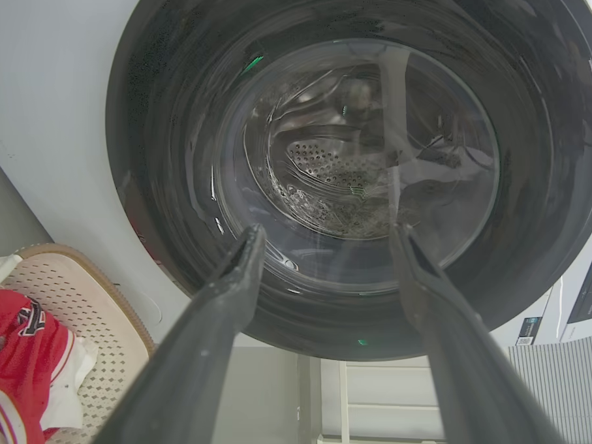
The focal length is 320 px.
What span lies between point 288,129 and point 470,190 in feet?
0.724

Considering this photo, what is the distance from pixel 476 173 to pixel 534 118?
77 mm

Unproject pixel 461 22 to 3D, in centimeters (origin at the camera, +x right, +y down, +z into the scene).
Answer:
(13.1, -15.9, 23.2)

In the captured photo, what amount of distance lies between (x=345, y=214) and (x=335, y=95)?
6.29 inches

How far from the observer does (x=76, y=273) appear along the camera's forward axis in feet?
1.498

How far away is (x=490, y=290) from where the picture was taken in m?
0.348

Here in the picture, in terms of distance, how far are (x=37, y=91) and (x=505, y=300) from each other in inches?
23.69

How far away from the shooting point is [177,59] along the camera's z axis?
0.298 m

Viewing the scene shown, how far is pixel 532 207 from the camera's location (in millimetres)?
290

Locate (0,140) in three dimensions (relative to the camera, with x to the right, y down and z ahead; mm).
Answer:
(-394, -109, 458)

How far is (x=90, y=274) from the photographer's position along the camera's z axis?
461 mm

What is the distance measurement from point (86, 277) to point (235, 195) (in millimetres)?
239

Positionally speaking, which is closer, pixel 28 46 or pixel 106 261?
pixel 28 46

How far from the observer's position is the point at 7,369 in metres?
0.428

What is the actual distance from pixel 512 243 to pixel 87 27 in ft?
1.632

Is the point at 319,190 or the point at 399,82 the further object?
the point at 319,190

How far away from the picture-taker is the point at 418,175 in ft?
1.199

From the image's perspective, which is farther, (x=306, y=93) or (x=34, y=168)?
(x=34, y=168)

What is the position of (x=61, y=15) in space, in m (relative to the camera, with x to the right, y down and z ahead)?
(-0.241, -0.212, 0.340)

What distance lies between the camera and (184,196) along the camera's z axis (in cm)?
39.3

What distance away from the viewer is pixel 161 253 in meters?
0.422
